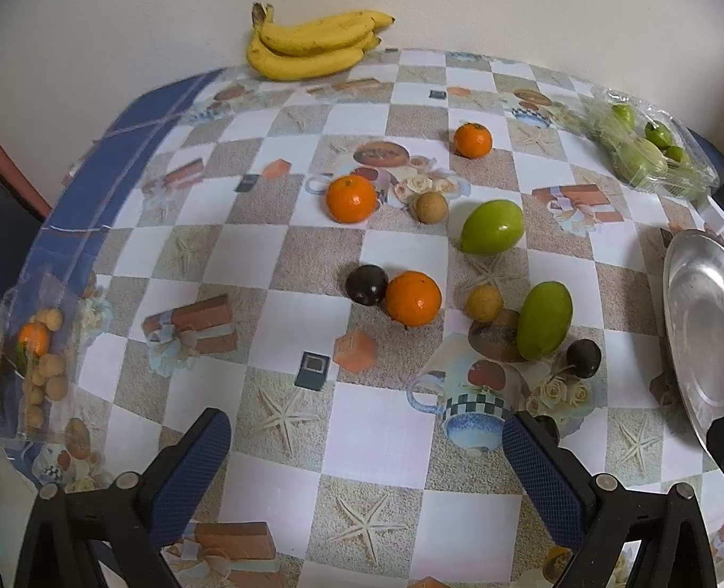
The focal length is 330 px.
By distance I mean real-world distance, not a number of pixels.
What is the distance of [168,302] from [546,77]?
0.559 m

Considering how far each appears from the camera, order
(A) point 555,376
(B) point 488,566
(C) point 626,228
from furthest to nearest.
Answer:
(C) point 626,228
(A) point 555,376
(B) point 488,566

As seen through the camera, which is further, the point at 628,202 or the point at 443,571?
the point at 628,202

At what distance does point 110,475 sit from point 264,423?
0.541ft

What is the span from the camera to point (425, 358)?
0.688 ft

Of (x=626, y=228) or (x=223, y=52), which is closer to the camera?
(x=626, y=228)

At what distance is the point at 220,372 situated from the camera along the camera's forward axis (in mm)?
219

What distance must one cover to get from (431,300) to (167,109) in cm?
54.1

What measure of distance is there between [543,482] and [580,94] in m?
0.511

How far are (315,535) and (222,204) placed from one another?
292 millimetres

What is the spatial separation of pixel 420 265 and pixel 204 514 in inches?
9.55

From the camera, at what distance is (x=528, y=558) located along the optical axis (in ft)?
0.454

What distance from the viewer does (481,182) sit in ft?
0.887

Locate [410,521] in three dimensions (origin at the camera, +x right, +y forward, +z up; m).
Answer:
(0.030, 0.164, -0.138)

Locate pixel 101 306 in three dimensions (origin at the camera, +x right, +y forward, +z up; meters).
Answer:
(-0.268, 0.260, -0.008)

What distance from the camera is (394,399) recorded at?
19.9 cm

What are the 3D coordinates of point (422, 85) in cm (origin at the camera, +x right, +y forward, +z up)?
(7.5, 34.8, 26.4)

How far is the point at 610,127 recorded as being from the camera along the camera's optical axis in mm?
254

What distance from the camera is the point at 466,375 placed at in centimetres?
20.1

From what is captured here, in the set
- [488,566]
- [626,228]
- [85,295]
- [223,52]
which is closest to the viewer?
[488,566]

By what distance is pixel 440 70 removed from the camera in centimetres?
36.7

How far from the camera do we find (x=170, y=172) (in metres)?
0.331

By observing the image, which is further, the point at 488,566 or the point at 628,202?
the point at 628,202
